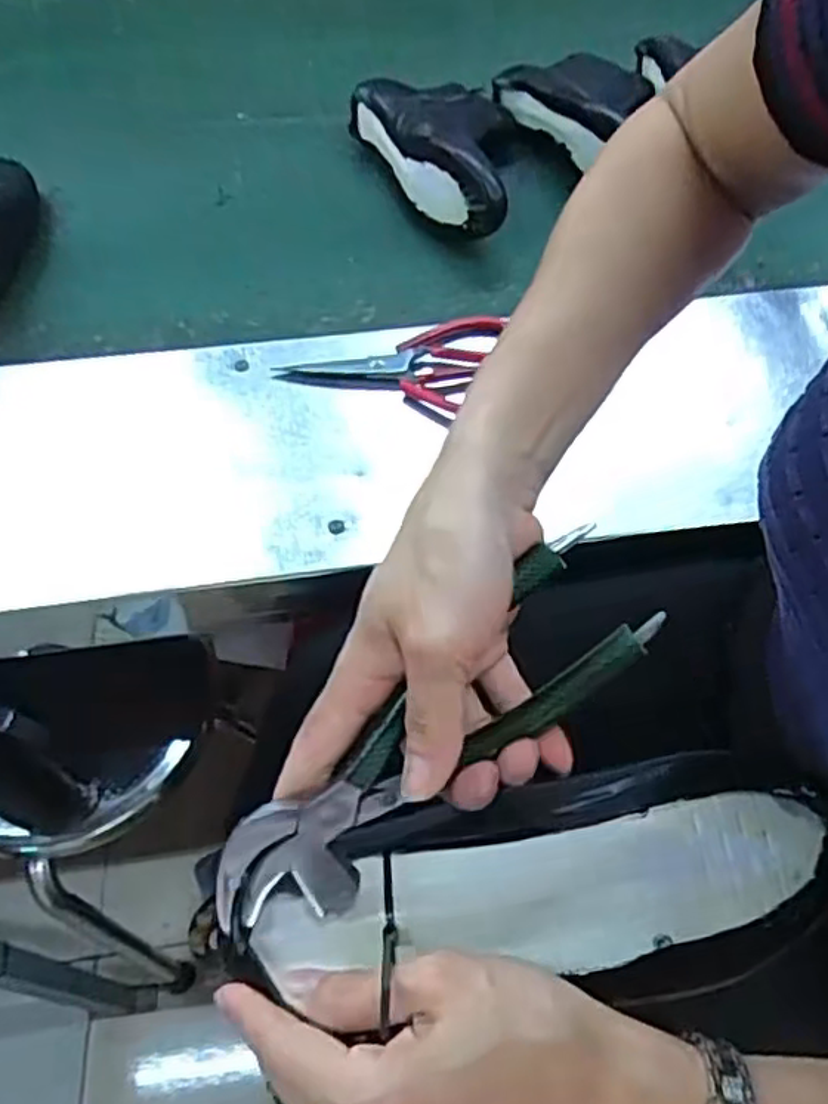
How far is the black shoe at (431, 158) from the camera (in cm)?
81.0
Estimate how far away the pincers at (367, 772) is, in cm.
31.6
